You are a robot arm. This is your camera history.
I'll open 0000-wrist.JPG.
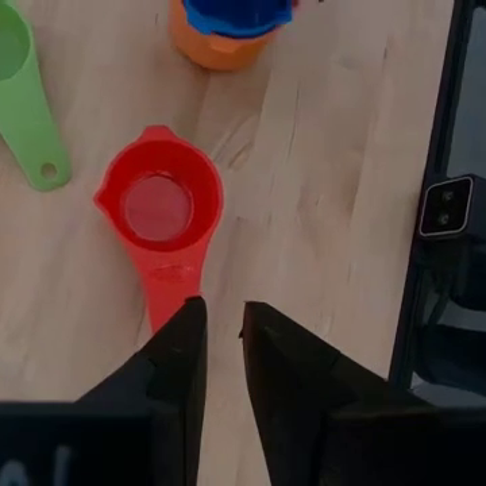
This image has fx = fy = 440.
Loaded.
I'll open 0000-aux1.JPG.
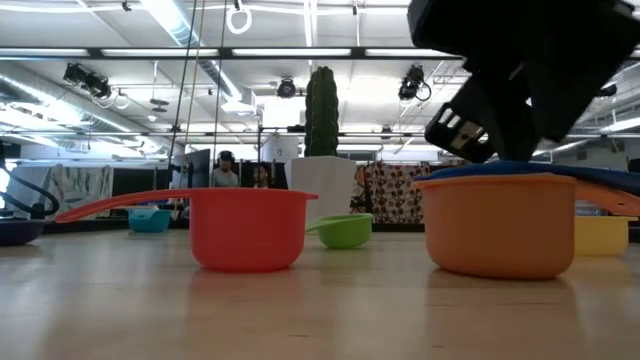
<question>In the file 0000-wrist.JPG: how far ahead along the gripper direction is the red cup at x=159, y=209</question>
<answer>Only counting the approach direction, the red cup at x=159, y=209 is forward of the fingertip plane by 20.8 centimeters.</answer>
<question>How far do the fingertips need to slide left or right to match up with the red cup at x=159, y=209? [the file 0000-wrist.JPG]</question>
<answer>I need to move sideways to line up with the red cup at x=159, y=209, and the move is 3.4 centimeters left.</answer>
